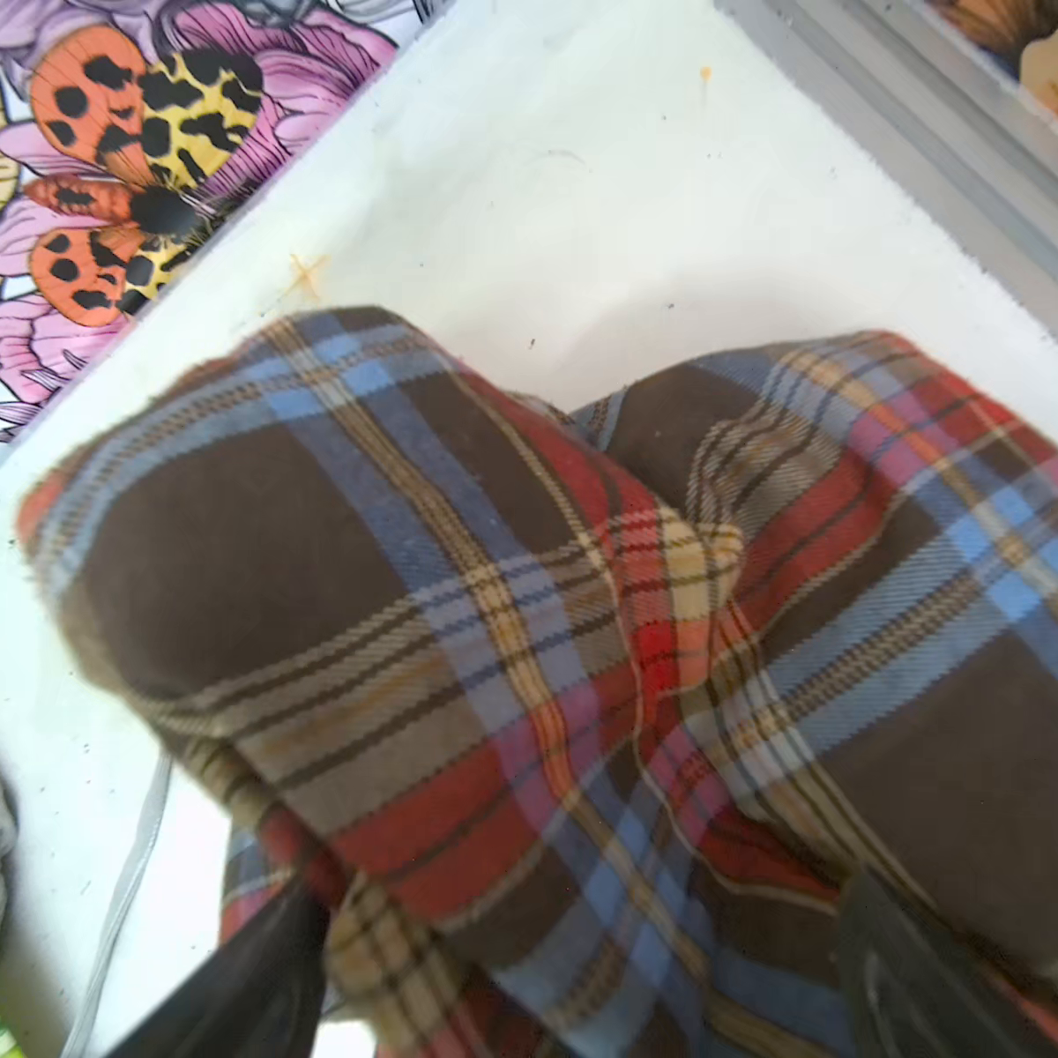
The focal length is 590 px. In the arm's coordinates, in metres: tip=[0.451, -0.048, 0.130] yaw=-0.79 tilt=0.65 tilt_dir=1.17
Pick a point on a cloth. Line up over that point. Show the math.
Cloth: pixel (577, 595)
Where the gripper would land: (576, 898)
Gap right in the image ≈ -0.002 m
Gap up in the image ≈ 0.045 m
Image right, in the arm's axes = (cos(yaw), sin(yaw)) = (cos(-0.79), sin(-0.79)) = (0.704, -0.710)
Image up, in the arm's axes = (-sin(yaw), cos(yaw)) = (0.710, 0.704)
Move = gap right * image right + gap up * image up = -0.002 * (0.704, -0.710) + 0.045 * (0.710, 0.704) = (0.031, 0.033) m
Goal = tip + move = (0.451, -0.048) + (0.031, 0.033) = (0.482, -0.015) m
Length of the move = sqrt(0.031^2 + 0.033^2) = 0.045 m
Lined up already (within 0.02 m)? 0.045 >= 0.02, so no
